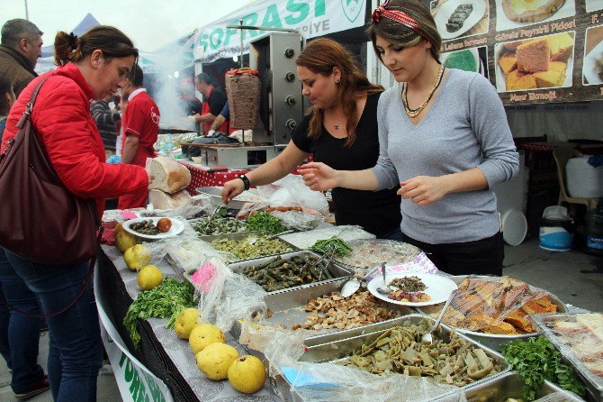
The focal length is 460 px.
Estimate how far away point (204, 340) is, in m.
1.493
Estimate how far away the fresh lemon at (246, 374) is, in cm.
128.4
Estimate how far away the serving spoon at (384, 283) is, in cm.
168.8
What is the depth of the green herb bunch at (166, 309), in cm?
187.7
